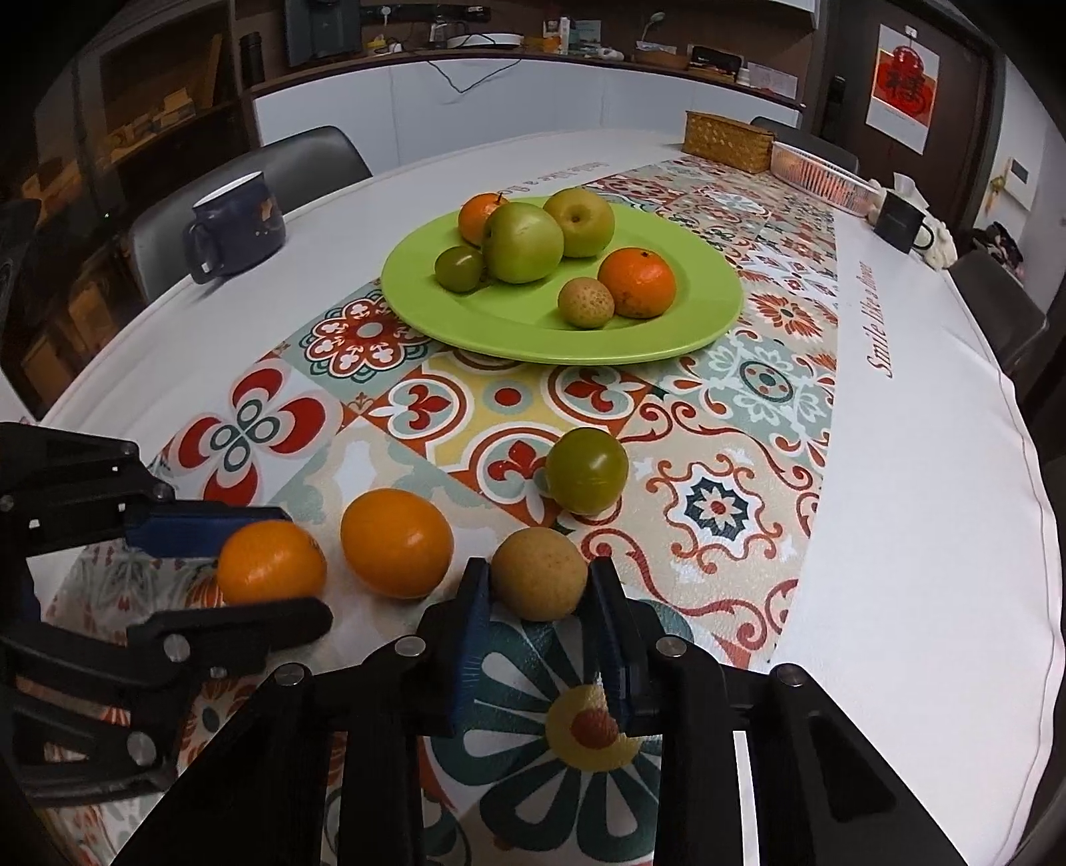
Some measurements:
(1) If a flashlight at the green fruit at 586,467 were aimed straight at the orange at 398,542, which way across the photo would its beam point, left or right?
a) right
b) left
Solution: b)
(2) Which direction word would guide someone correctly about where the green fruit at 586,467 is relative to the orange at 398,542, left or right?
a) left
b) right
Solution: b)
